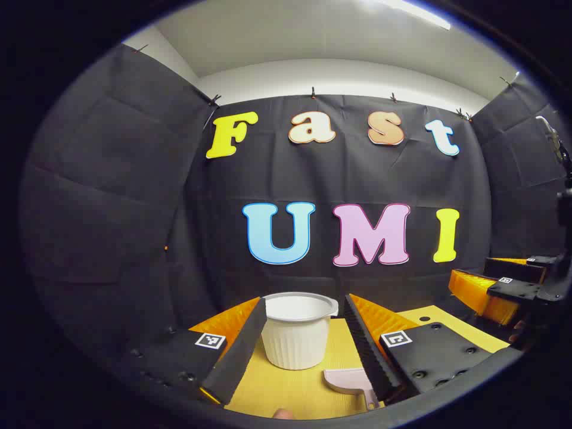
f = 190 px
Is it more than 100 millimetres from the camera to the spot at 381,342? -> no
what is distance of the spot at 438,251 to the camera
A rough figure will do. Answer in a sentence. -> The spot at 438,251 sits about 632 millimetres away.
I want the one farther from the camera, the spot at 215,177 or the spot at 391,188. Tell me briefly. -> Farther: the spot at 215,177
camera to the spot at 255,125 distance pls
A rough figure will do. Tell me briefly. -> 823 millimetres.
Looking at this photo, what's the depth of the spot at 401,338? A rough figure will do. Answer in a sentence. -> The spot at 401,338 sits about 55 millimetres away.
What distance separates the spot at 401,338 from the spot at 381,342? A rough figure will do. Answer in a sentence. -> My estimate is 10 millimetres.
